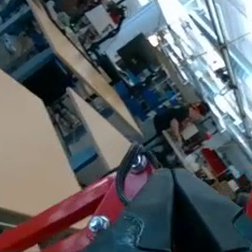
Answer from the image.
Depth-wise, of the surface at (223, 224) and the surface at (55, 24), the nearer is the surface at (223, 224).
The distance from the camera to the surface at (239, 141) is 5.5m.
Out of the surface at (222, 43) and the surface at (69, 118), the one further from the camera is the surface at (222, 43).
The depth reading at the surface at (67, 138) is 3.6m.
